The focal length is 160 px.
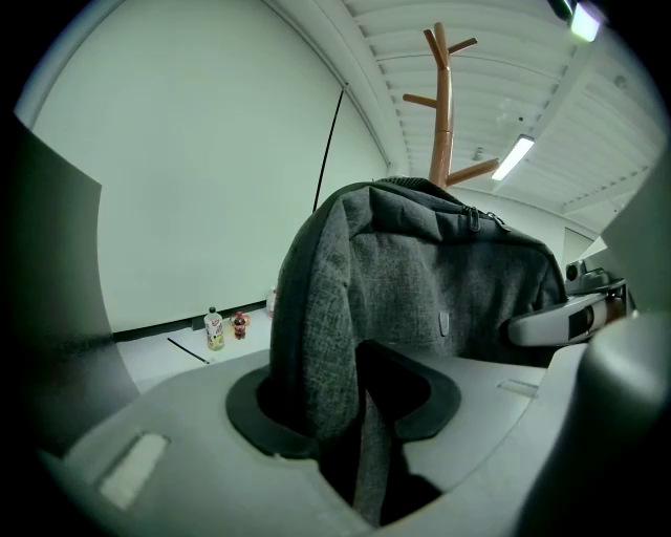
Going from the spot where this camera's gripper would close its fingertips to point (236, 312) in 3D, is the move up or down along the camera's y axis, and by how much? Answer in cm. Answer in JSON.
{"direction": "down", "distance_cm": 25.1}

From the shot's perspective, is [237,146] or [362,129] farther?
[362,129]

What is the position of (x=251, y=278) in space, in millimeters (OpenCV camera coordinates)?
(-546, 79, 932)

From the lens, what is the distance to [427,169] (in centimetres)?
278.8

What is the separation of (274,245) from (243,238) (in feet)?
0.758

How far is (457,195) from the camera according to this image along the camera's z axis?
282.8cm

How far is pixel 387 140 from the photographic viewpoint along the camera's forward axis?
1891 mm

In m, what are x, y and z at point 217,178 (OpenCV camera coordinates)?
(-0.581, -0.425, 0.604)

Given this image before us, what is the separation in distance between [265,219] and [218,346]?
76.2 cm

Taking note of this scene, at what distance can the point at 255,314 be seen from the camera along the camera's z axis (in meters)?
1.035

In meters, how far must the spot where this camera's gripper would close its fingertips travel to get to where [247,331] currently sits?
0.977

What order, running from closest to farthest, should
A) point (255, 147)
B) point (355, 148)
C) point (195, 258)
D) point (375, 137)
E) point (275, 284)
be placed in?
point (195, 258) < point (255, 147) < point (275, 284) < point (355, 148) < point (375, 137)

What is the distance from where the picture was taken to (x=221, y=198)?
0.656m

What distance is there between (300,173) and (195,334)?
1218 millimetres

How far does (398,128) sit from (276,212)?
2.310 m

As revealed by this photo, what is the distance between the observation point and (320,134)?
3.489 ft

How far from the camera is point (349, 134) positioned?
1369 millimetres

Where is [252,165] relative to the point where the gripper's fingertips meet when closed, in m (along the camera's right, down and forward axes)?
(-0.479, -0.614, 0.620)

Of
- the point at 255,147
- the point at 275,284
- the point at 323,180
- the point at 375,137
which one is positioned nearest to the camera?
the point at 255,147

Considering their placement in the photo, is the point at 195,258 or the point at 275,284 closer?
the point at 195,258

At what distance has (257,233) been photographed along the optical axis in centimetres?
89.5

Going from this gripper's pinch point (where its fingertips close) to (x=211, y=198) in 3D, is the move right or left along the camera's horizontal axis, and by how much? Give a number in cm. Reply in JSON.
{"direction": "left", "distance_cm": 61.5}

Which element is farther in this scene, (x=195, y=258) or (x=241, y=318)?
(x=241, y=318)

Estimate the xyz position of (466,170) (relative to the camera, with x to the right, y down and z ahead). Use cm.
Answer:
(18.8, -14.0, 17.2)

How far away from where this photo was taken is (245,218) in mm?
805

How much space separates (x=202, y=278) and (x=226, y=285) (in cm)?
15.0

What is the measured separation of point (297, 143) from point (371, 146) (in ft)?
4.661
